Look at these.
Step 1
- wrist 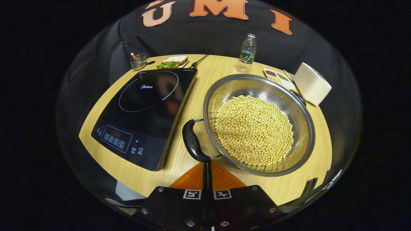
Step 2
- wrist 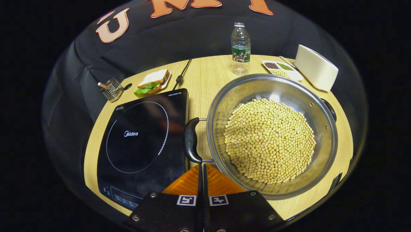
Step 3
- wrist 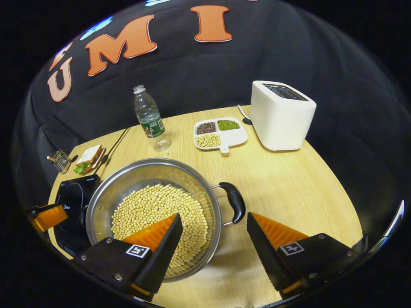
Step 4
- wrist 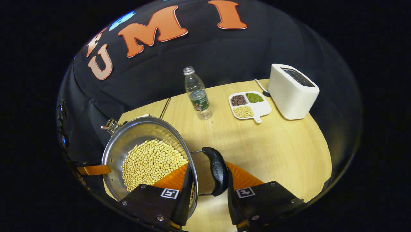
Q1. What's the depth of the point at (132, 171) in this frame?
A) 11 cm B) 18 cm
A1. B

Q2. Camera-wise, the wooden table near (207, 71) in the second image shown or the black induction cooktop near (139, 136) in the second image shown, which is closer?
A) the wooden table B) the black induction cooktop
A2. B

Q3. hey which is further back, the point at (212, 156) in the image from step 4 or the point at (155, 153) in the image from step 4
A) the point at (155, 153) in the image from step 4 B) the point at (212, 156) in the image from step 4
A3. A

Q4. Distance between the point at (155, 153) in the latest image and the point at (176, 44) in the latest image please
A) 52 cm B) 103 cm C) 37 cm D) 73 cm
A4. A

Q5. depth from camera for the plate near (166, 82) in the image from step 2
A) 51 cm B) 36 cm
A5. B

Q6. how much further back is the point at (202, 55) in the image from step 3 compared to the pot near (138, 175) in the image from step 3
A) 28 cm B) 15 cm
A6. B

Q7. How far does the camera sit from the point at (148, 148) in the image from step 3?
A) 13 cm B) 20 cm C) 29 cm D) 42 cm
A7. D

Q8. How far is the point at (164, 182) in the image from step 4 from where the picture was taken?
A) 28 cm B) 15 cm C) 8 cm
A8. C

